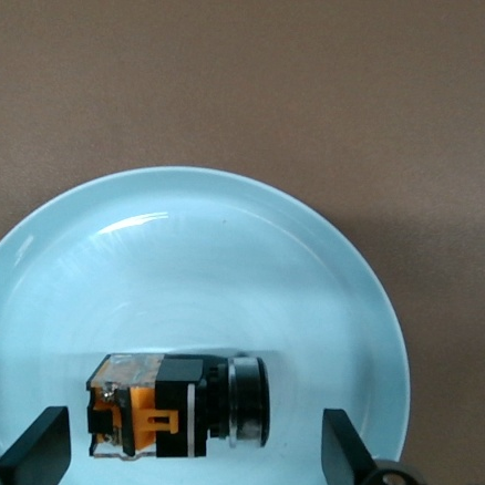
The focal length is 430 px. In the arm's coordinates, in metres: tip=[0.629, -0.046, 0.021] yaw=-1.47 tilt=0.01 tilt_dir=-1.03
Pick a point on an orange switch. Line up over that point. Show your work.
Orange switch: at (177, 405)
Going straight down, the gripper lands at: (195, 432)
Offset right in the picture: about -0.006 m
Offset up in the picture: about 0.015 m
Picture right, in the arm's axes = (cos(yaw), sin(yaw)) = (cos(-1.47), sin(-1.47)) = (0.101, -0.995)
Picture up, in the arm's axes = (-sin(yaw), cos(yaw)) = (0.995, 0.101)
Move = offset right * picture right + offset up * picture up = -0.006 * (0.101, -0.995) + 0.015 * (0.995, 0.101) = (0.014, 0.007) m
Target = tip + move = (0.629, -0.046) + (0.014, 0.007) = (0.643, -0.039) m
Length of the move = sqrt(0.014^2 + 0.007^2) = 0.016 m
Already lined up (within 0.02 m)? 0.016 < 0.02, so yes
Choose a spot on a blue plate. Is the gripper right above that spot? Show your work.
Blue plate: at (9, 300)
Going straight down, the gripper lands at: (195, 432)
Offset right in the picture: about -0.075 m
Offset up in the picture: about 0.050 m
Picture right, in the arm's axes = (cos(yaw), sin(yaw)) = (cos(-1.47), sin(-1.47)) = (0.101, -0.995)
Picture up, in the arm's axes = (-sin(yaw), cos(yaw)) = (0.995, 0.101)
Move = offset right * picture right + offset up * picture up = -0.075 * (0.101, -0.995) + 0.050 * (0.995, 0.101) = (0.042, 0.080) m
Target = tip + move = (0.629, -0.046) + (0.042, 0.080) = (0.671, 0.034) m
Length of the move = sqrt(0.042^2 + 0.080^2) = 0.090 m
Lined up (within 0.02 m)? 0.090 >= 0.02, so no
